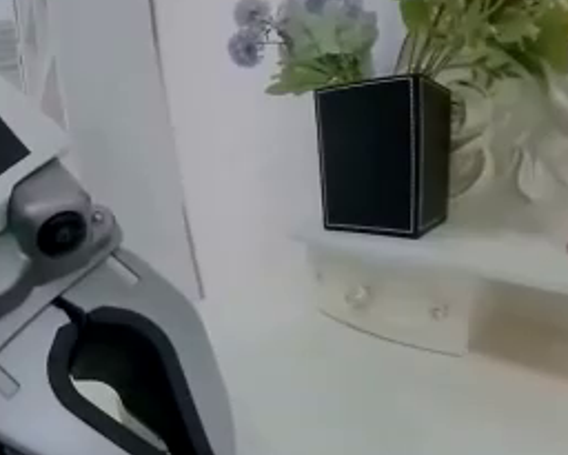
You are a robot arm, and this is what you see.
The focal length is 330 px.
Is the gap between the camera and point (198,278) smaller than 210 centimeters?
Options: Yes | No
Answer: Yes
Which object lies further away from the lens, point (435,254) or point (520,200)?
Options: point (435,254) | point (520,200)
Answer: point (520,200)
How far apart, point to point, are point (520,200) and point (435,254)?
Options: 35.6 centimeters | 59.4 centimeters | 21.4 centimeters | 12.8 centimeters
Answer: 12.8 centimeters
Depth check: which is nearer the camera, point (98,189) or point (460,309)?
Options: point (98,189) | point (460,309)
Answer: point (460,309)
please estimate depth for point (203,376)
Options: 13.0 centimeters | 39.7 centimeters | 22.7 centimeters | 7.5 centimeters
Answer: 13.0 centimeters
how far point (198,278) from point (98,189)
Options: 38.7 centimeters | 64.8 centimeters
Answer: 38.7 centimeters
